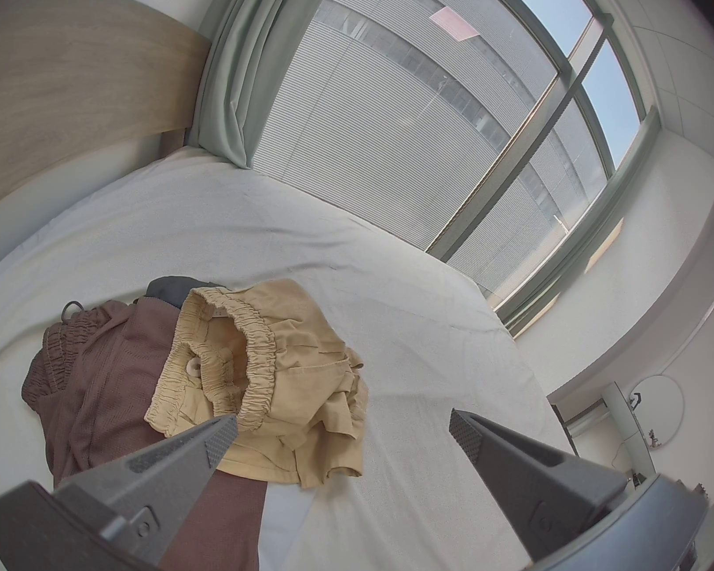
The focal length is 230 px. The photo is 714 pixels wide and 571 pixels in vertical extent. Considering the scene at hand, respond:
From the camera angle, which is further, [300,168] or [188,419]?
[300,168]

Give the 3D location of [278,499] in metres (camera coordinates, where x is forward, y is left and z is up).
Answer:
(0.185, 0.086, -0.245)

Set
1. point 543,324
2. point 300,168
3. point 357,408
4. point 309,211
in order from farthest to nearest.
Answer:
point 543,324 → point 300,168 → point 309,211 → point 357,408

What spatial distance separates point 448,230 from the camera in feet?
4.97

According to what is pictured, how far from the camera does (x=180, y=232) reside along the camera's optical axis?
0.41 metres

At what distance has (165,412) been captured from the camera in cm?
15.0

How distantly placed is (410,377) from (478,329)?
646 millimetres

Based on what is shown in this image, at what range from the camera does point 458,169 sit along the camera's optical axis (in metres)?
1.28

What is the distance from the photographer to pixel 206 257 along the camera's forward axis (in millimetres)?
401

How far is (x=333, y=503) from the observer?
0.719 feet

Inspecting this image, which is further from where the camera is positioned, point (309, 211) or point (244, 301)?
point (309, 211)

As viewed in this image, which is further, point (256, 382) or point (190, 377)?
point (190, 377)

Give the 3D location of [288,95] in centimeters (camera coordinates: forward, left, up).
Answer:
(87.3, 30.1, 90.4)

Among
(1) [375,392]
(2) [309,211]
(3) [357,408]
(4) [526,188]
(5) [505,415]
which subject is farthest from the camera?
(4) [526,188]

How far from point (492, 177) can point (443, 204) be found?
371 millimetres

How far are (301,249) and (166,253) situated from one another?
13.68 inches

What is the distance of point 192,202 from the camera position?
19.85 inches

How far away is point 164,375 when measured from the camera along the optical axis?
176 millimetres

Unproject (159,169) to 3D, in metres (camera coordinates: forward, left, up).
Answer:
(0.529, 0.616, 0.385)

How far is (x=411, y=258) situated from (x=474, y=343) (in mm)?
521

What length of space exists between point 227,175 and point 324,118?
0.57 m

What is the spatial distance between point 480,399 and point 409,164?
3.942 ft

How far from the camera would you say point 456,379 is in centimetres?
57.4
